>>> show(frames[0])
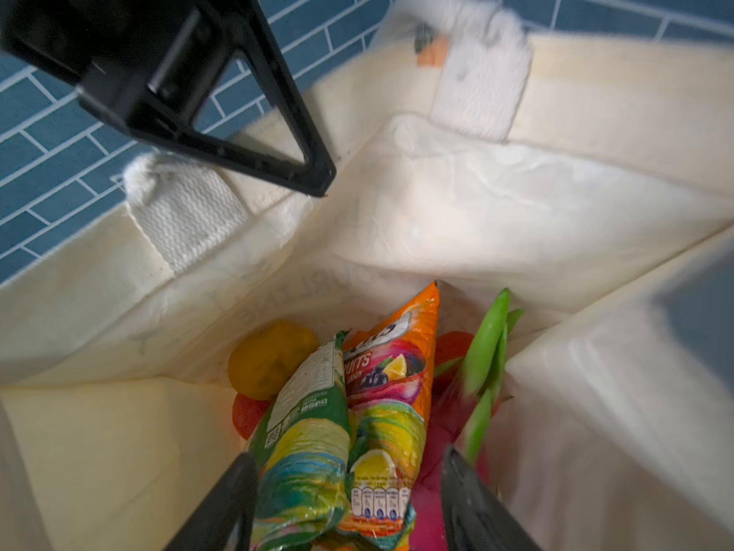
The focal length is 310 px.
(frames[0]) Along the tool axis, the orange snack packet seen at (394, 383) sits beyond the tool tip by 7.8 cm.
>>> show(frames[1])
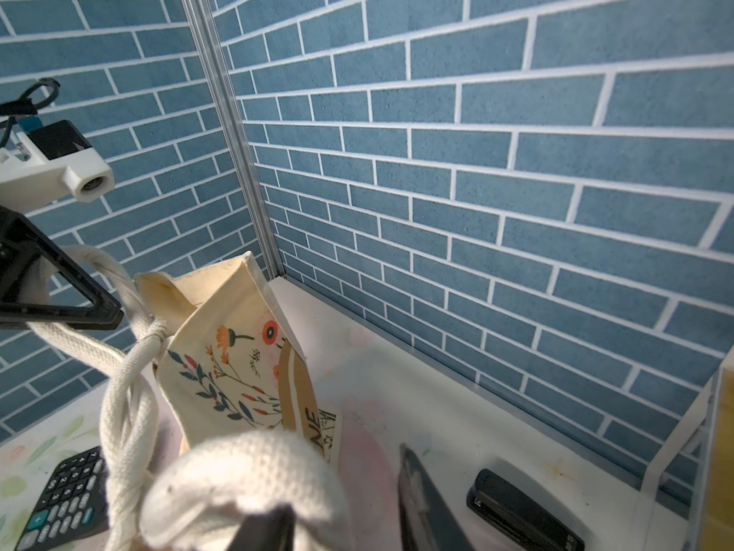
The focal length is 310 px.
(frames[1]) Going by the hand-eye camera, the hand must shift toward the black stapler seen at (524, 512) down.
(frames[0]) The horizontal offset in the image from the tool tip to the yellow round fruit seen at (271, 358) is 5.5 cm left.
